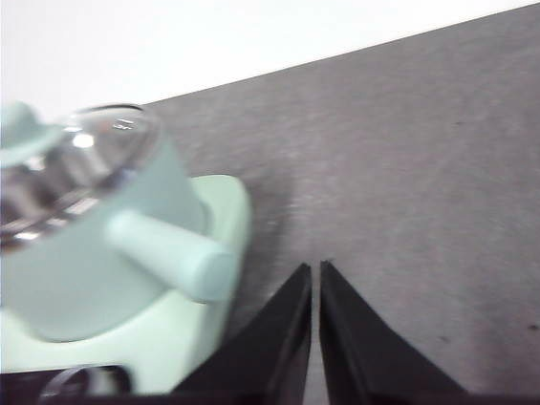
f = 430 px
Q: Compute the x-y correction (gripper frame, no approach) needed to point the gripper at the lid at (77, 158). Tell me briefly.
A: It's 0.159 m left and 0.023 m down.
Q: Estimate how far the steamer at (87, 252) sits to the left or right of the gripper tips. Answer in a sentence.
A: The lateral move that lines the hand up with the steamer at (87, 252) is 0.131 m left.
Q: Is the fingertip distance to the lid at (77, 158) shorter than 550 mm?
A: Yes
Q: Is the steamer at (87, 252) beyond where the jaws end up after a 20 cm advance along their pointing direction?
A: No
